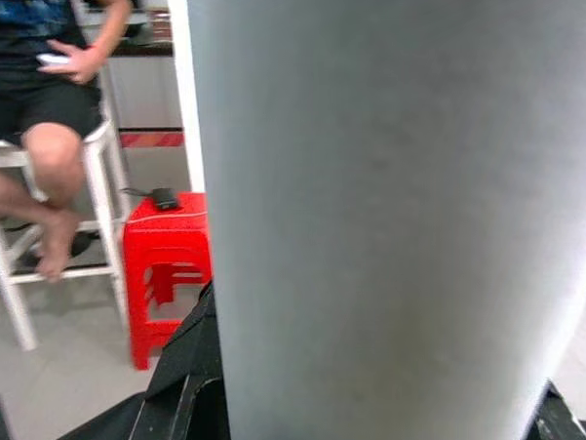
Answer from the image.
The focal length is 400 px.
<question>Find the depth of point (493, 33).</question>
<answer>roughly 3.9 cm</answer>
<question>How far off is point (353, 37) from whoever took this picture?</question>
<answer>roughly 4.0 cm</answer>
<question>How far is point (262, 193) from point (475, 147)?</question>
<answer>roughly 2.5 cm</answer>
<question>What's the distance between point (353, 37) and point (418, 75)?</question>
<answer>roughly 0.8 cm</answer>
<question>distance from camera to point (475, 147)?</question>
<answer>roughly 4.3 cm</answer>
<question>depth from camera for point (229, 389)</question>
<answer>roughly 6.3 cm</answer>
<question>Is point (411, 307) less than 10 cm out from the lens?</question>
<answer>yes</answer>
